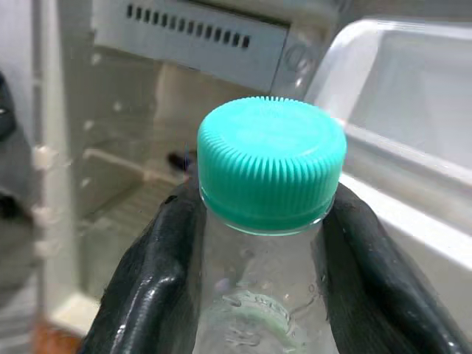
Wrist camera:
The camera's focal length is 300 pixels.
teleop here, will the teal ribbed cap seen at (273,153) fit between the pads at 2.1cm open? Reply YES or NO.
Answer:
NO
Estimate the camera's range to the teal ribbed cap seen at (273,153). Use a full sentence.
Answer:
The distance between the camera and the teal ribbed cap seen at (273,153) comes out to 6.1cm.
